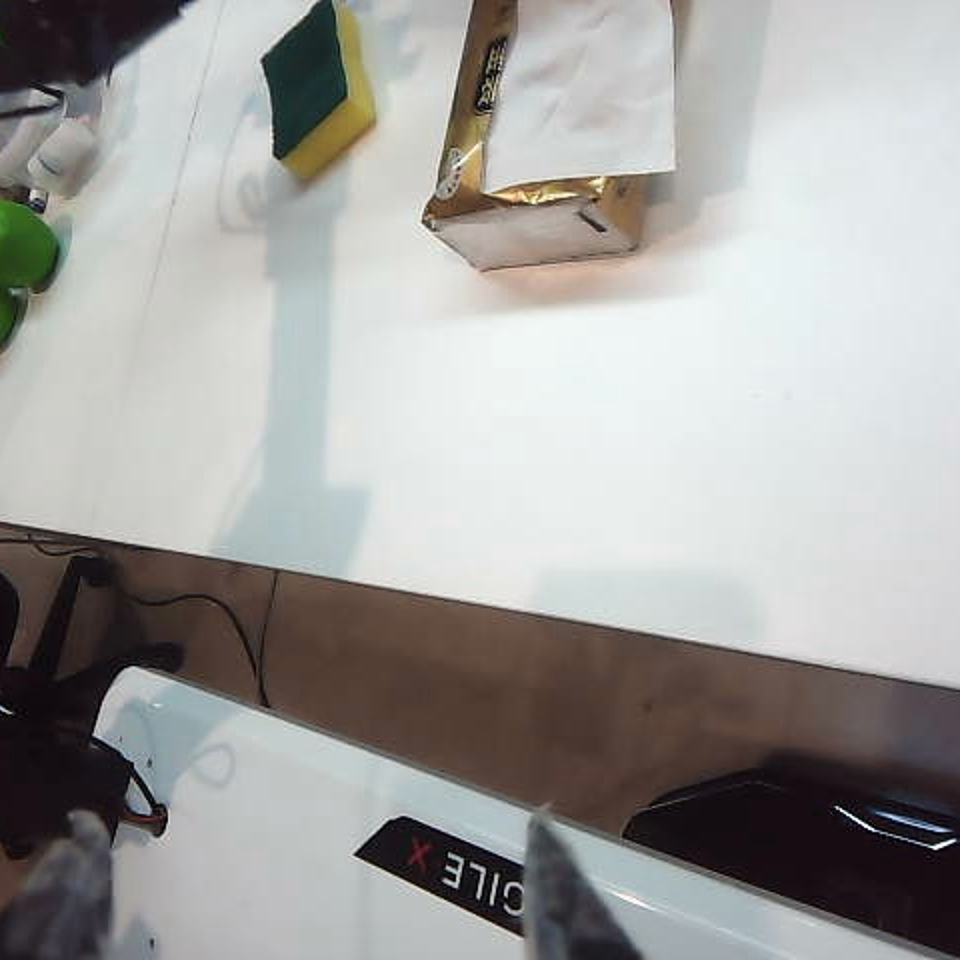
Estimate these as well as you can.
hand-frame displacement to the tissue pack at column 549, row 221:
67mm to the right, then 37mm down, then 360mm forward
